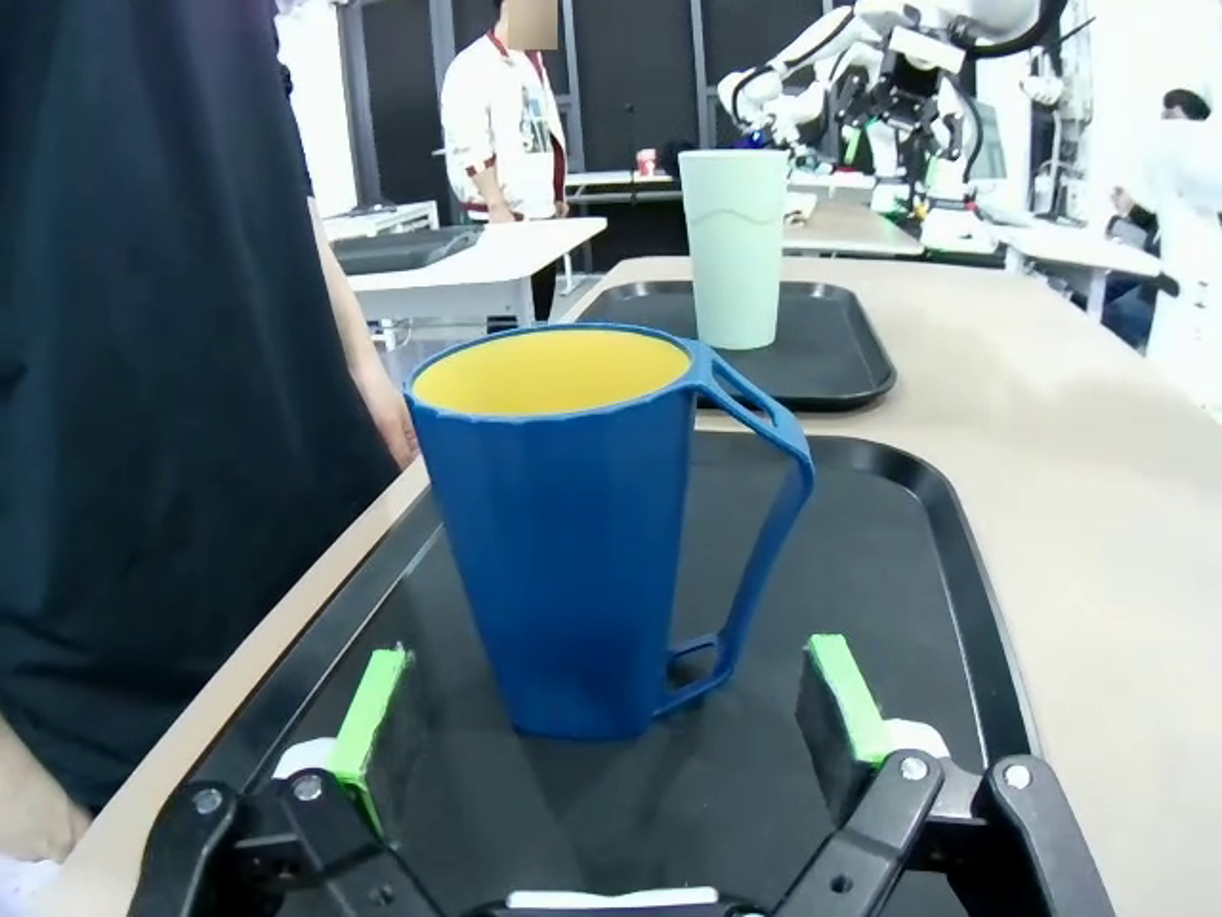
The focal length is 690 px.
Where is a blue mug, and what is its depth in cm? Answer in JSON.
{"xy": [583, 528], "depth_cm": 16.3}
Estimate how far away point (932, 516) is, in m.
0.303
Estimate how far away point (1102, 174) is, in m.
3.544
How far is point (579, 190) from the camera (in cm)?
426.0
